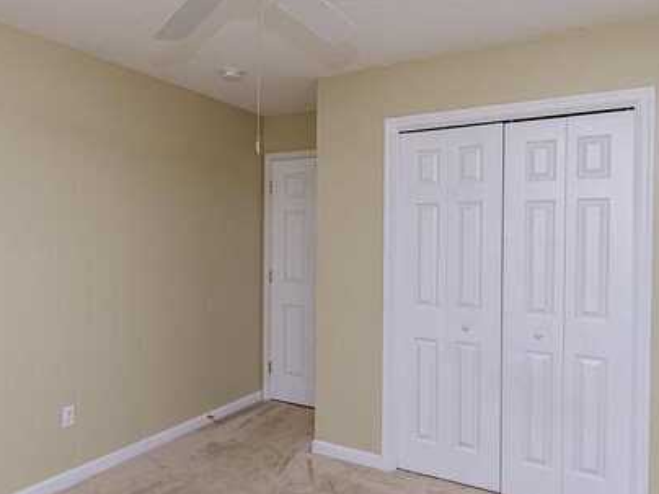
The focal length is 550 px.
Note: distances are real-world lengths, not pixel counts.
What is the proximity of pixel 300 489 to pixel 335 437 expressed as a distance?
53cm

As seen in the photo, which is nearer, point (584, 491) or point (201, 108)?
point (584, 491)

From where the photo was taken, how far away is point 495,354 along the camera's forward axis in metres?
3.03

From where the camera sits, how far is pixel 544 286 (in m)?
2.91

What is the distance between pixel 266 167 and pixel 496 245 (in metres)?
2.24

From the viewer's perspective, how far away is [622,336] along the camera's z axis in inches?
107

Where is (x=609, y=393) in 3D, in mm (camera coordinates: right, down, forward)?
(1346, 708, 2747)

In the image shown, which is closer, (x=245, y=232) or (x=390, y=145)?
(x=390, y=145)

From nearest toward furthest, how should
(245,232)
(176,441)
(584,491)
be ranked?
(584,491), (176,441), (245,232)

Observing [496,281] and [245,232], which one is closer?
[496,281]

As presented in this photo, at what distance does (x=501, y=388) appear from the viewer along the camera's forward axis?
3.03 m

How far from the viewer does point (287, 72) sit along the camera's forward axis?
3390 millimetres

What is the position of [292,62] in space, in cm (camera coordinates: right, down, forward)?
(-22, -107, 320)

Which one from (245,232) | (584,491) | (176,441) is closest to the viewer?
(584,491)

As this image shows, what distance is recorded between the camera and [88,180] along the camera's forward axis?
10.1 ft

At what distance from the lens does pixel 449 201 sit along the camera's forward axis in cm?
314

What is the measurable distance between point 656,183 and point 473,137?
90 centimetres

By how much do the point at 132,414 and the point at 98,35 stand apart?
87.1 inches

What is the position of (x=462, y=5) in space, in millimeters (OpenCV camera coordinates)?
(582, -1064, 2462)

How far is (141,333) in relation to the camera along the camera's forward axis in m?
3.46

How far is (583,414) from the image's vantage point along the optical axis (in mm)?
2810

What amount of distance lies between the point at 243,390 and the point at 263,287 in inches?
33.3

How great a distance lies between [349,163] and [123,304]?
5.34ft
